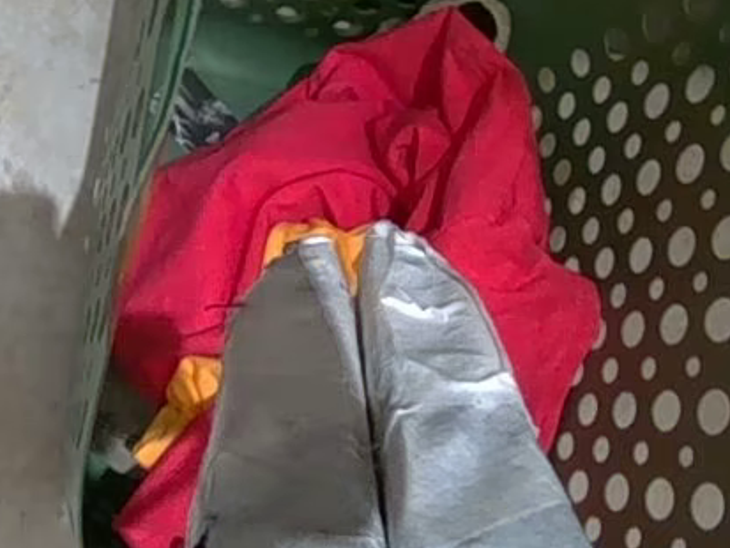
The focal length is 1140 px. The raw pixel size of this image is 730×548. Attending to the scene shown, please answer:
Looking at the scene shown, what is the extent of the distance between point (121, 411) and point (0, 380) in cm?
10.5

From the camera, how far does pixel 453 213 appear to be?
0.574m

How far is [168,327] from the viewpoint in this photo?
606 mm

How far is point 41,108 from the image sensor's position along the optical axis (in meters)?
0.707

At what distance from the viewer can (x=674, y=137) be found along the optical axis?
59.6 centimetres

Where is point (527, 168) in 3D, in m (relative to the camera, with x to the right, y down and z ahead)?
(0.082, -0.055, 0.608)

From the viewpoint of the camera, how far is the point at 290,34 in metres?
0.748

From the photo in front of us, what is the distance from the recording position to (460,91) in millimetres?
612

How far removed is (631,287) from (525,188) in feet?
0.243

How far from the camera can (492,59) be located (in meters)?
0.618

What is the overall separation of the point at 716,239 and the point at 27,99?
0.417 meters

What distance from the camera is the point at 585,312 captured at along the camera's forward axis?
613 mm

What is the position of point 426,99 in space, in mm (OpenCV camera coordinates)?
(31, -96, 641)

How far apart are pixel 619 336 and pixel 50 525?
0.350 metres

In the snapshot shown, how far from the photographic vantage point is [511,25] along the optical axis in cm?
70.0

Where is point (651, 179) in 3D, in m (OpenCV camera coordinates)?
(0.145, -0.049, 0.608)
